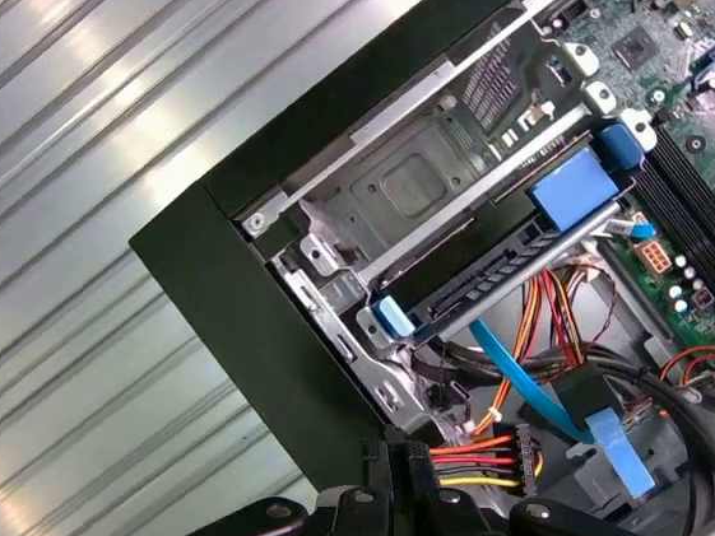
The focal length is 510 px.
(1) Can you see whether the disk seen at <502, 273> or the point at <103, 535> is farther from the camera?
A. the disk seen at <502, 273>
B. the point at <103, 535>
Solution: B.
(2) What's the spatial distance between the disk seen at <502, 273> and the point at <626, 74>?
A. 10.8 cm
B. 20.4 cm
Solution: B.
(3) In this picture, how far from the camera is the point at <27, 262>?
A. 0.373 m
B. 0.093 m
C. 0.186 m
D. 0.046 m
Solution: A.
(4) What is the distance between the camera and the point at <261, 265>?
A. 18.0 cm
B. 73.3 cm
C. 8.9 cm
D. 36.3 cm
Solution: A.
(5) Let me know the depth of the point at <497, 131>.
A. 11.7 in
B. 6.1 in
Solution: A.
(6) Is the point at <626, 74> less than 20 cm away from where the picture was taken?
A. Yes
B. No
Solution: B.
